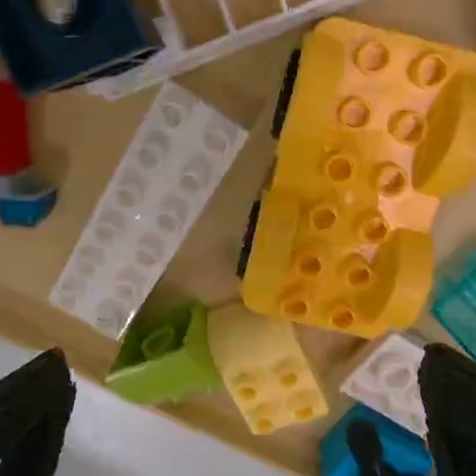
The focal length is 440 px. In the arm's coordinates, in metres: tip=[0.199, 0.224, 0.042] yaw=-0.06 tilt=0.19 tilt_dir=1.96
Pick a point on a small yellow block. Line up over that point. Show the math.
Small yellow block: pixel (268, 370)
Where the gripper would land: (257, 289)
Offset right in the picture ≈ 0.004 m
Offset up in the picture ≈ -0.042 m
Picture right, in the arm's axes = (cos(yaw), sin(yaw)) = (cos(-0.06), sin(-0.06)) = (0.998, -0.060)
Picture up, in the arm's axes = (-sin(yaw), cos(yaw)) = (0.060, 0.998)
Move = offset right × picture right + offset up × picture up = 0.004 × (0.998, -0.060) + (-0.042) × (0.060, 0.998) = (0.001, -0.042) m
Target = tip + move = (0.199, 0.224) + (0.001, -0.042) = (0.200, 0.182) m
Length of the move = √(0.001² + (-0.042)²) = 0.042 m
Lined up before the move (within 0.02 m)? 0.042 ≥ 0.02, so no
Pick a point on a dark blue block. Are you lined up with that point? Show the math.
Dark blue block: pixel (46, 6)
Where the gripper would land: (257, 289)
Offset right in the picture ≈ -0.046 m
Offset up in the picture ≈ 0.076 m
Picture right, in the arm's axes = (cos(yaw), sin(yaw)) = (cos(-0.06), sin(-0.06)) = (0.998, -0.060)
Picture up, in the arm's axes = (-sin(yaw), cos(yaw)) = (0.060, 0.998)
Move = offset right × picture right + offset up × picture up = -0.046 × (0.998, -0.060) + 0.076 × (0.060, 0.998) = (-0.041, 0.079) m
Target = tip + move = (0.199, 0.224) + (-0.041, 0.079) = (0.158, 0.303) m
Length of the move = √((-0.041)² + 0.079²) = 0.089 m
Lined up (within 0.02 m)? 0.089 ≥ 0.02, so no
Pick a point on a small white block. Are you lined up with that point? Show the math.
Small white block: pixel (393, 382)
Where the gripper would land: (257, 289)
Offset right in the picture ≈ 0.052 m
Offset up in the picture ≈ -0.054 m
Picture right, in the arm's axes = (cos(yaw), sin(yaw)) = (cos(-0.06), sin(-0.06)) = (0.998, -0.060)
Picture up, in the arm's axes = (-sin(yaw), cos(yaw)) = (0.060, 0.998)
Move = offset right × picture right + offset up × picture up = 0.052 × (0.998, -0.060) + (-0.054) × (0.060, 0.998) = (0.049, -0.057) m
Target = tip + move = (0.199, 0.224) + (0.049, -0.057) = (0.248, 0.167) m
Length of the move = √(0.049² + (-0.057)²) = 0.075 m
Lined up (within 0.02 m)? 0.075 ≥ 0.02, so no
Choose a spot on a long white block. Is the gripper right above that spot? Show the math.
Long white block: pixel (149, 207)
Where the gripper would land: (257, 289)
Offset right in the picture ≈ -0.040 m
Offset up in the picture ≈ 0.018 m
Picture right, in the arm's axes = (cos(yaw), sin(yaw)) = (cos(-0.06), sin(-0.06)) = (0.998, -0.060)
Picture up, in the arm's axes = (-sin(yaw), cos(yaw)) = (0.060, 0.998)
Move = offset right × picture right + offset up × picture up = -0.040 × (0.998, -0.060) + 0.018 × (0.060, 0.998) = (-0.039, 0.020) m
Target = tip + move = (0.199, 0.224) + (-0.039, 0.020) = (0.160, 0.244) m
Length of the move = √((-0.039)² + 0.020²) = 0.044 m
Lined up (within 0.02 m)? 0.044 ≥ 0.02, so no
